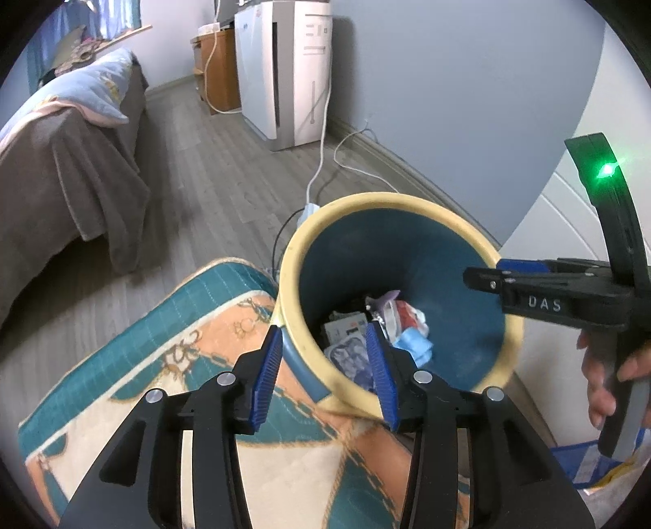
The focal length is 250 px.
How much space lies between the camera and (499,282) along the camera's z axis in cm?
14.3

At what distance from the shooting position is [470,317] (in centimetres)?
29.0

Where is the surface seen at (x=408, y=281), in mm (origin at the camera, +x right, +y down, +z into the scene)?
(135, 21, 393)

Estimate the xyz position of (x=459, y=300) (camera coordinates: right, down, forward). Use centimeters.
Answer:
(18.9, 4.5, 31.8)

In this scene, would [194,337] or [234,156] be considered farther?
[234,156]

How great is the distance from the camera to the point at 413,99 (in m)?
0.542

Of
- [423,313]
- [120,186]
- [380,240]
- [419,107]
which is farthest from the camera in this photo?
[419,107]

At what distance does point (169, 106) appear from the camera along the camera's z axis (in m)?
1.308

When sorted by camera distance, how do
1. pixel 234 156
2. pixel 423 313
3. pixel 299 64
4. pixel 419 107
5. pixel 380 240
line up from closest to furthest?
pixel 380 240
pixel 423 313
pixel 419 107
pixel 299 64
pixel 234 156

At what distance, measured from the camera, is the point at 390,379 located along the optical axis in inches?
3.11

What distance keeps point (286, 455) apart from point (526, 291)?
20.1 centimetres

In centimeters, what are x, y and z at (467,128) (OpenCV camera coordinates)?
(33.6, -33.4, 45.7)

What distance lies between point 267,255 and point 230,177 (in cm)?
36.2

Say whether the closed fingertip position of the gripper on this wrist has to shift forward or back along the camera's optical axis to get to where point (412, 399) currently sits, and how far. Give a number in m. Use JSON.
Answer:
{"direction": "back", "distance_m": 0.062}

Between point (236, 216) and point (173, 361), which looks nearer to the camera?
point (173, 361)

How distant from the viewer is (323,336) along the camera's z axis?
36.1 centimetres

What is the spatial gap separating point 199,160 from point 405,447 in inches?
40.10

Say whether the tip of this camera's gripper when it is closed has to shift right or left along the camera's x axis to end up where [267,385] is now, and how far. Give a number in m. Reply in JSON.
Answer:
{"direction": "left", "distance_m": 0.022}

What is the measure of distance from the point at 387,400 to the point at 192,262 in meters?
0.579

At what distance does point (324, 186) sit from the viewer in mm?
720

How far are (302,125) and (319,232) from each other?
73.1 centimetres

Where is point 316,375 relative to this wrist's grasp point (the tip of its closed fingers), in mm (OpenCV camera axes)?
(-6, 42, 37)

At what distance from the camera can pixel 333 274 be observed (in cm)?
33.0

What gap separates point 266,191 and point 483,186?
0.593 metres

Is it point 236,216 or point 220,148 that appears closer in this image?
point 236,216

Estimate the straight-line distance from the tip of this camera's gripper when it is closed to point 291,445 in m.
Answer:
0.112

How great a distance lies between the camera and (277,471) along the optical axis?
0.148m
